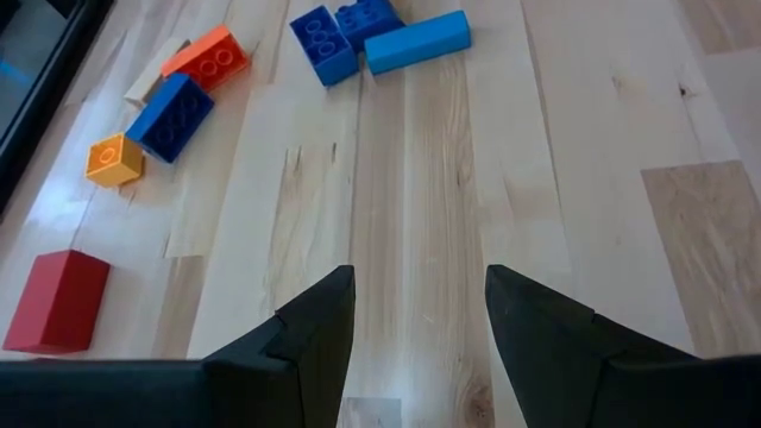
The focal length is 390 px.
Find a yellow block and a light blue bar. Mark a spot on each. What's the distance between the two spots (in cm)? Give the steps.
Yellow block: pixel (114, 159), depth: about 29.4 cm
Light blue bar: pixel (434, 37), depth: about 27.1 cm
Offset in the image plane: about 25.7 cm
Depth offset = 29.4 - 27.1 = 2.3 cm
Total distance = sqrt(offset in the image plane^2 + depth offset^2) = sqrt(25.7^2 + 2.3^2) = 25.8 cm
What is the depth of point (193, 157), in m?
0.301
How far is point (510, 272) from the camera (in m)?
0.100
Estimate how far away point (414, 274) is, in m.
0.214
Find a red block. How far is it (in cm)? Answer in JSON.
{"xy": [51, 328], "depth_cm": 22.9}
